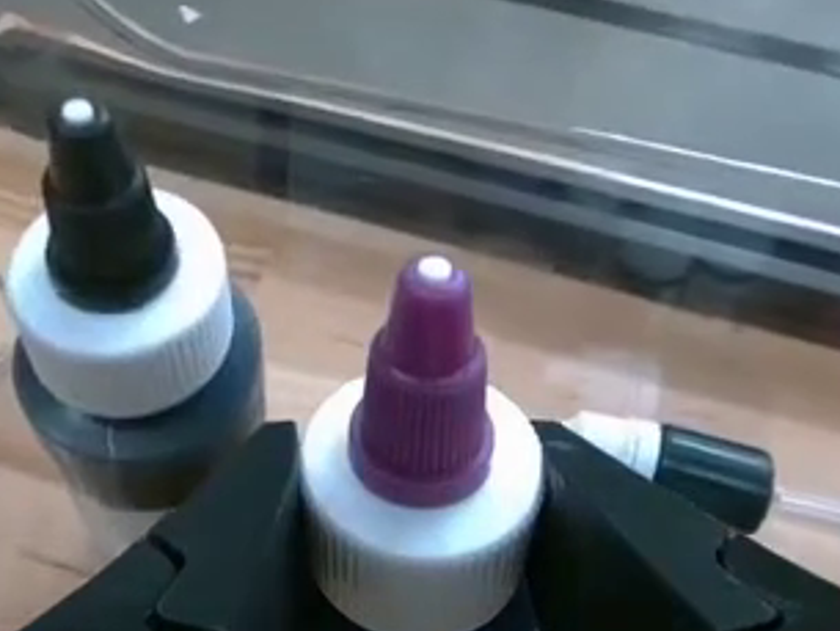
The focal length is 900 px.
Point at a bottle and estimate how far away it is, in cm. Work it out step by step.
Location: (420, 442)
Edges: (310, 525), (530, 532)
Apparent span = sqrt((530 - 310)^2 + (532 - 525)^2) = 220 px
Actual span ≈ 2.2 cm
Distance = focal length * actual span / apparent span = 900 * 2.2 / 220 = 9.0 cm
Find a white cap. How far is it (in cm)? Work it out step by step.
Location: (128, 362)
Edges: (19, 333), (229, 286)
Apparent span = sqrt((229 - 19)^2 + (333 - 286)^2) = 215 px
Actual span ≈ 2.7 cm
Distance = focal length * actual span / apparent span = 900 * 2.7 / 215 = 11.3 cm
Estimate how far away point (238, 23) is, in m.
1.411
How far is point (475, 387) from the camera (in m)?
0.085
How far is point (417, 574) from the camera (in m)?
0.087
